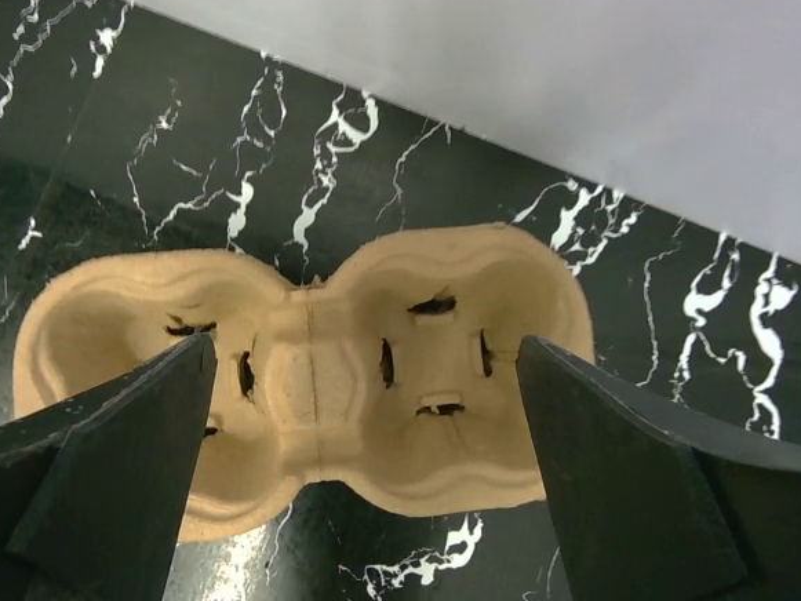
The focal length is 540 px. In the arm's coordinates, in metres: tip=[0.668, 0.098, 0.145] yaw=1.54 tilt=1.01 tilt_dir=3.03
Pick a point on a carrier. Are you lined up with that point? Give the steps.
Carrier: pixel (310, 379)
Where the gripper would land if it went straight down: (349, 347)
Gap right in the image ≈ -0.015 m
Gap up in the image ≈ -0.011 m
Image right, in the arm's axes = (cos(yaw), sin(yaw)) = (cos(1.54), sin(1.54)) = (0.031, 1.000)
Image up, in the arm's axes = (-sin(yaw), cos(yaw)) = (-1.000, 0.031)
Move = gap right * image right + gap up * image up = -0.015 * (0.031, 1.000) + (-0.011) * (-1.000, 0.031) = (0.011, -0.015) m
Goal = tip + move = (0.668, 0.098) + (0.011, -0.015) = (0.679, 0.083) m
Length of the move = sqrt(0.011^2 + (-0.015)^2) = 0.019 m
Lined up (within 0.02 m)? 0.019 < 0.02, so yes
